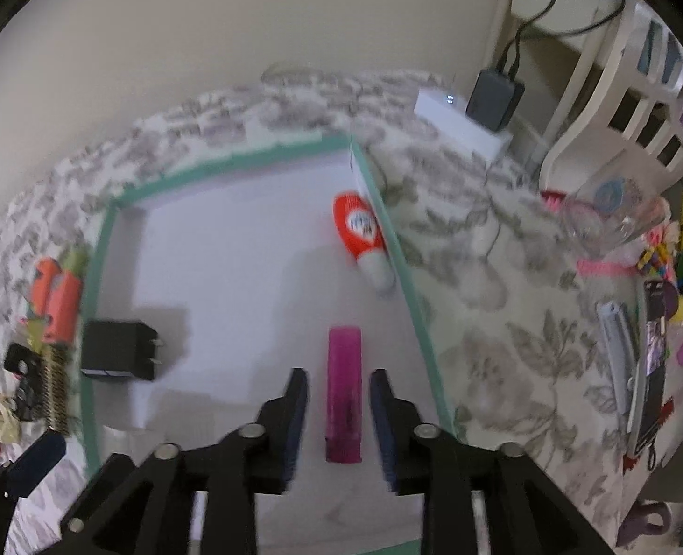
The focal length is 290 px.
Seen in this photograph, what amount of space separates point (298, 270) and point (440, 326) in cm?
10.3

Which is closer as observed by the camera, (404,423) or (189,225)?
(404,423)

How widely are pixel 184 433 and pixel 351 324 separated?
0.428 ft

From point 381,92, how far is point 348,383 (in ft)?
1.162

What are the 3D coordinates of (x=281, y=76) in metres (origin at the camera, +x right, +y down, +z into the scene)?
(-0.089, -0.310, 0.354)

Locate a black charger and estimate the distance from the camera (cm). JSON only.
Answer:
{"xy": [118, 351], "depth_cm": 13.7}

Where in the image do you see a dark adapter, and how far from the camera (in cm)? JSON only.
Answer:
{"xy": [494, 94], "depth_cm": 21.0}

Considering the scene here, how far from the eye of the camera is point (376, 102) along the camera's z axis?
307mm

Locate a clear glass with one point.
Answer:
(611, 215)

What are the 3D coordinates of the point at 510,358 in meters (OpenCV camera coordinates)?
(0.119, 0.054, 0.170)

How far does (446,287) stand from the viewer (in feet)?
0.636

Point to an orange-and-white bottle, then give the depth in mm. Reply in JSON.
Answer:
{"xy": [361, 229], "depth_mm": 187}

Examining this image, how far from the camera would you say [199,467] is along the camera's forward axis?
57mm

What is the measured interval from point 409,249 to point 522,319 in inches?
4.03

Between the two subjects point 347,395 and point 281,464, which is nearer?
point 281,464

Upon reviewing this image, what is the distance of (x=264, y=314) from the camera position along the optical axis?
179mm

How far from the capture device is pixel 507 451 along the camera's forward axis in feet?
0.195

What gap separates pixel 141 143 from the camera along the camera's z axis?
0.281m

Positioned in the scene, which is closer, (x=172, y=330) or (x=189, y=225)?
(x=172, y=330)

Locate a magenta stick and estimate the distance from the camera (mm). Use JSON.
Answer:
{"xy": [343, 393], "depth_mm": 150}

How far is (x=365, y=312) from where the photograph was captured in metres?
0.182

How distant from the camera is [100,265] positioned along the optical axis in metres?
0.175
